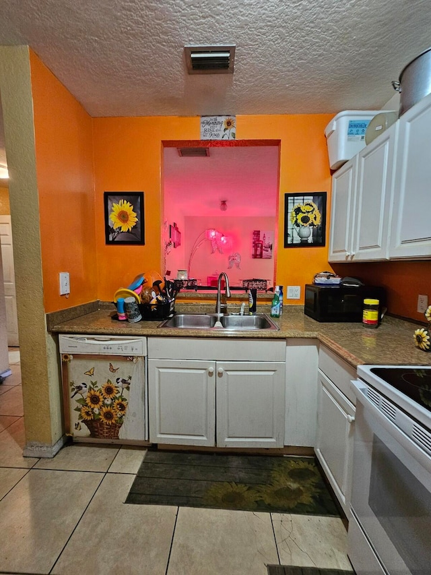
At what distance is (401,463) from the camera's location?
73 centimetres

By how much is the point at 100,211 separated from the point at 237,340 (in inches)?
61.7

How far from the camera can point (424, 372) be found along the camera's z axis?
921mm

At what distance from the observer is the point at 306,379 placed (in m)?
1.49

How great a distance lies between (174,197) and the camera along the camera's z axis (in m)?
4.25

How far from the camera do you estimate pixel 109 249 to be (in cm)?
204

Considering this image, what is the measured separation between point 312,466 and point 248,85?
2472 mm

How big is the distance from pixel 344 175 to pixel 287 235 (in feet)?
1.84

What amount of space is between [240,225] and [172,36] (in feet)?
14.8

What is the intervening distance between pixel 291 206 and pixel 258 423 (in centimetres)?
162

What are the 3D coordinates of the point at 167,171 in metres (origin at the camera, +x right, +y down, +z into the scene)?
(-0.64, -1.53, 3.15)

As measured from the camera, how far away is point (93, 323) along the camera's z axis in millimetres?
1611

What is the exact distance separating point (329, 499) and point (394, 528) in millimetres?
658

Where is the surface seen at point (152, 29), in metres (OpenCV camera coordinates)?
(-0.32, -1.30, 1.20)

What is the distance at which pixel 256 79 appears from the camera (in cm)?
151

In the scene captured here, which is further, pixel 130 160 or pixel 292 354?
pixel 130 160

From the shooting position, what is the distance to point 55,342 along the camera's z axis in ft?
5.13

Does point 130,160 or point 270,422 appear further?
point 130,160

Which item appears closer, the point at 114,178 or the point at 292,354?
the point at 292,354

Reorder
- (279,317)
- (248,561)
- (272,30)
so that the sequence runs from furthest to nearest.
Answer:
1. (279,317)
2. (272,30)
3. (248,561)

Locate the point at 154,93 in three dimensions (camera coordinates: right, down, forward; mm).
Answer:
(-422, -1343, 1649)

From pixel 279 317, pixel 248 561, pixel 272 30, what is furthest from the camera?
pixel 279 317

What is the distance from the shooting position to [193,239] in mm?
5727
